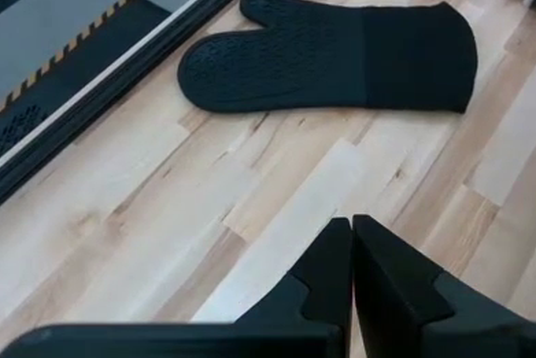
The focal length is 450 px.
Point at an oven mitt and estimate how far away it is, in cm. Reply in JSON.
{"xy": [333, 56], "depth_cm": 51.1}
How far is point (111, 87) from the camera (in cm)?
49.5
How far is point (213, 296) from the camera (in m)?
0.40
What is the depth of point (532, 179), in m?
0.46
